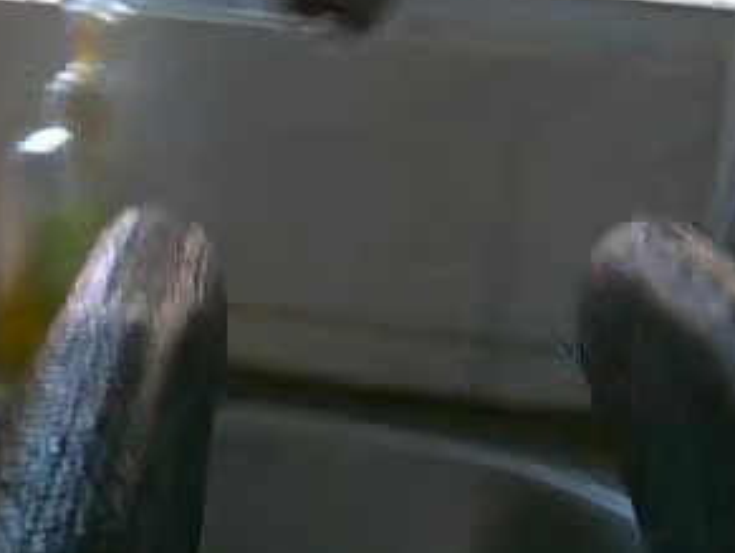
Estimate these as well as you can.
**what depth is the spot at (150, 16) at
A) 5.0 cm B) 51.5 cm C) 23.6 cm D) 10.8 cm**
B

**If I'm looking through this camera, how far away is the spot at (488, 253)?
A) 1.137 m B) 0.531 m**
B

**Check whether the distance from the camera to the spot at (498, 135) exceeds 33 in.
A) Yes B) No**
B

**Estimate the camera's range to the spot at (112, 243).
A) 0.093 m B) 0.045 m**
A

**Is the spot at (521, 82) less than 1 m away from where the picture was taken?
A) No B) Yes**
B

